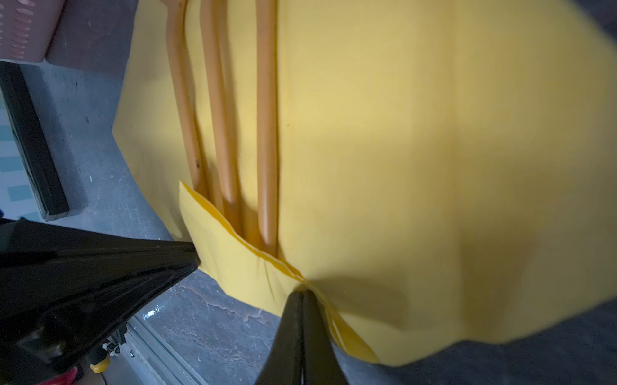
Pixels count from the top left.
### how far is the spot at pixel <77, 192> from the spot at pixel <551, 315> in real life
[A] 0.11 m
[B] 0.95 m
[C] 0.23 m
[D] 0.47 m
D

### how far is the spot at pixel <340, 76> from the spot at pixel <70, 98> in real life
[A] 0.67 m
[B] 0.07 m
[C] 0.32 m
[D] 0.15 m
C

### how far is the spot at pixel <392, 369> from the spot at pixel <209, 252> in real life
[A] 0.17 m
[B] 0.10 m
B

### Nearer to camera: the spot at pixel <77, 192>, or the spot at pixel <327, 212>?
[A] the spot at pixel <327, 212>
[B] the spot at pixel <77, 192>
A

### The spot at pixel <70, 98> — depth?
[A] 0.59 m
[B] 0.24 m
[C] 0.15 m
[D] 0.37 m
B

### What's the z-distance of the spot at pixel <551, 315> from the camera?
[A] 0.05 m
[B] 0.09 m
A

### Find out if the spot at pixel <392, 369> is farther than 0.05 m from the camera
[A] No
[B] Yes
B

